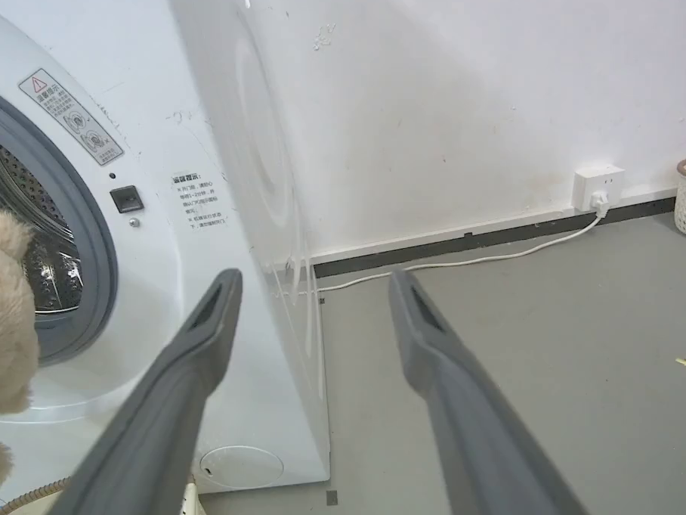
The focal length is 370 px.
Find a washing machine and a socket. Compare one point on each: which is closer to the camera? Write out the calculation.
Washing machine: pixel (66, 106), depth ~ 28.2 cm
Socket: pixel (600, 178), depth ~ 84.6 cm
Comparison: 28.2 < 84.6
Closer to the camera: washing machine
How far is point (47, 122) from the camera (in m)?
0.29
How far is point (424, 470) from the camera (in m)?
0.55
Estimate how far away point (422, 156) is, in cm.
83.6
